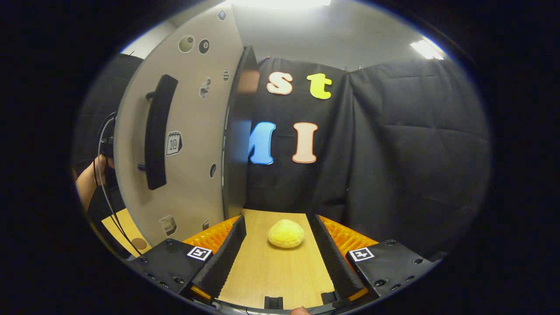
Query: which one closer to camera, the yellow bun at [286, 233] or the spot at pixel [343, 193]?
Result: the yellow bun at [286, 233]
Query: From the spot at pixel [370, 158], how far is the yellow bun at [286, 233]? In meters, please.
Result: 0.638 meters
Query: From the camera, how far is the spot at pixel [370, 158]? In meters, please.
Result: 0.692 meters
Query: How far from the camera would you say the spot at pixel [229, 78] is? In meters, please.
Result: 0.320 meters
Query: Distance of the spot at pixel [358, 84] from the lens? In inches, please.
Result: 30.3 inches
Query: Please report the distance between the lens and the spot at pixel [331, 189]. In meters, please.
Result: 0.932 meters
